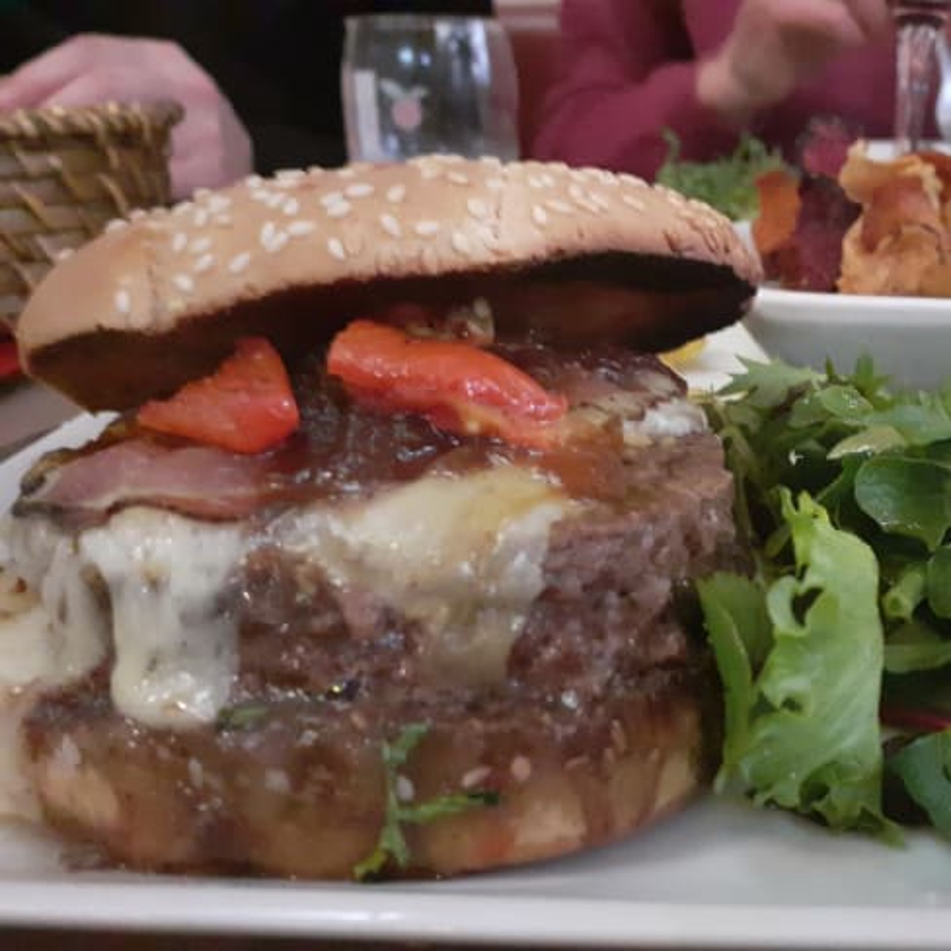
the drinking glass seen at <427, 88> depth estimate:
29.3 inches
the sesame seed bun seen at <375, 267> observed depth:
12.0 inches
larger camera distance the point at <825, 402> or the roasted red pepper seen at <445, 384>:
the point at <825, 402>
